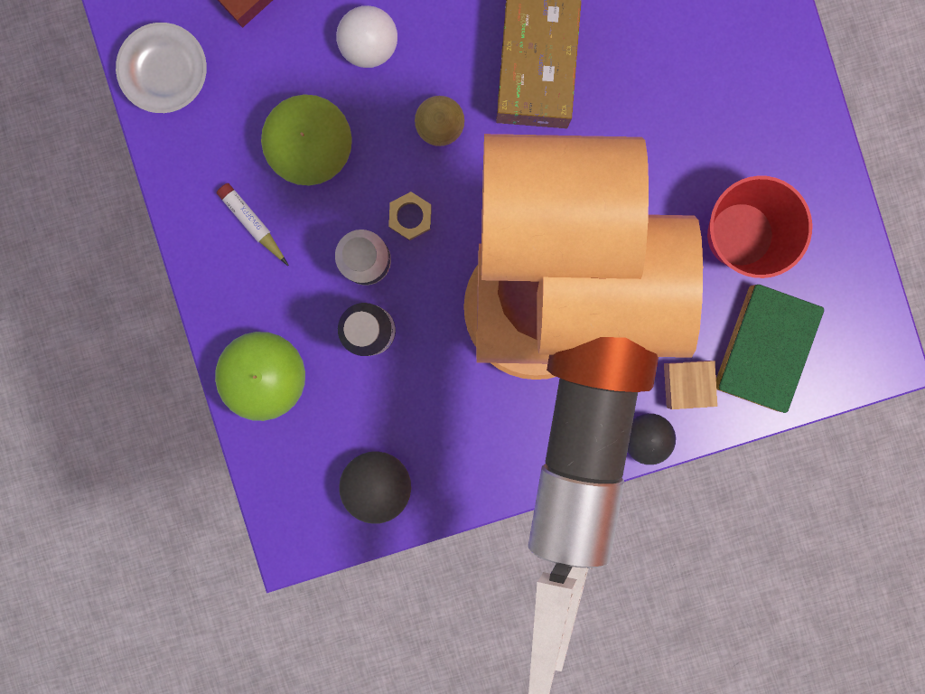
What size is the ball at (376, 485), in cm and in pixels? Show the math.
Physical size: about 6.5 cm
Opposite edges: (350, 512), (400, 462)
Size in pixels = sqrt((400 - 350)^2 + (512 - 462)^2) = 71 px
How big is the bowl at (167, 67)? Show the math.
Physical size: about 8.4 cm
Opposite edges: (116, 67), (206, 67)
Size in pixels = 206 - 116 = 90 px
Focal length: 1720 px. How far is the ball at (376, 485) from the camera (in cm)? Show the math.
Depth = focal length * physical size / size in pixels = 1720 * 6.5 / 71 = 157.5 cm
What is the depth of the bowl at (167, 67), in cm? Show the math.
Depth = focal length * physical size / size in pixels = 1720 * 8.4 / 90 = 160.5 cm
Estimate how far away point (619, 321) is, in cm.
120.1
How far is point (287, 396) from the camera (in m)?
1.56
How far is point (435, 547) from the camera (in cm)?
256.5
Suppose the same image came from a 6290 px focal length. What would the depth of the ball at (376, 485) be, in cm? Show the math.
Depth = focal length * physical size / size in pixels = 6290 * 6.5 / 71 = 575.8 cm
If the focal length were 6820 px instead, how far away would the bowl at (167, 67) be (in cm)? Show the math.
Depth = focal length * physical size / size in pixels = 6820 * 8.4 / 90 = 636.5 cm
